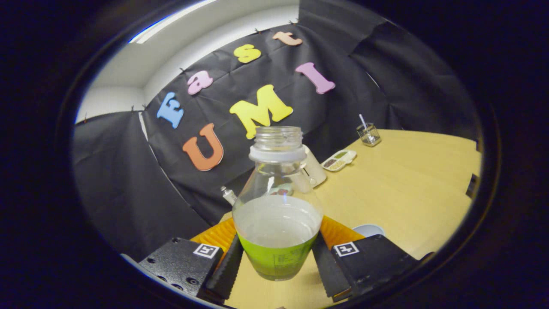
The cup @ [369, 230] and the small bottle @ [228, 195] sit about 61 cm from each other.
Depth-wise, of the surface at [290, 151] and the small bottle @ [228, 195], the nearer is the surface at [290, 151].
Subtracting the depth of the cup @ [369, 230] from that of the straw @ [362, 121] gives 43 cm.
Of the white container @ [315, 169] and the small divided dish @ [339, 159], the camera is farther from the small divided dish.
From the look of it, the ridged orange coaster @ [214, 236] is 8 cm from the camera.
From the look of it, the surface at [224, 122] is 85 cm from the camera.
